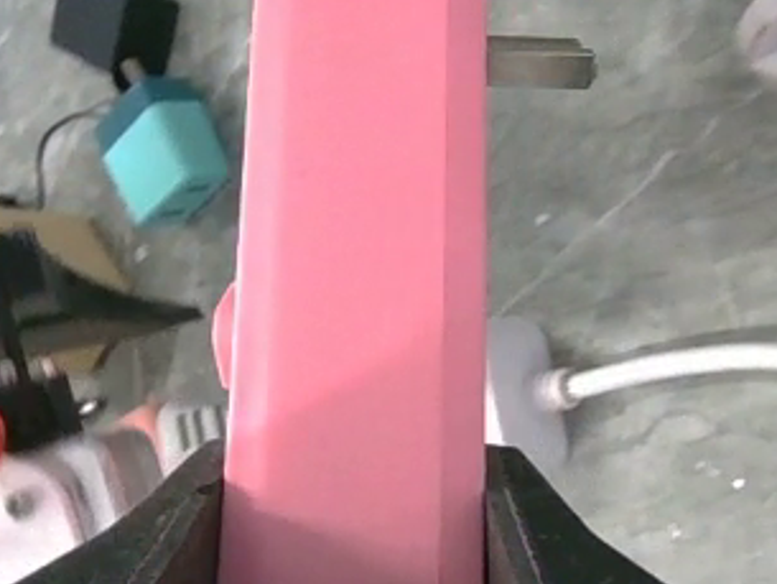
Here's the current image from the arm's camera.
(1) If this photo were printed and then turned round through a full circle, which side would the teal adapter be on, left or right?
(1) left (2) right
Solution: (1)
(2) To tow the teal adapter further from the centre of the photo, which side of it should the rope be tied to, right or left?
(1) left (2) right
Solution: (1)
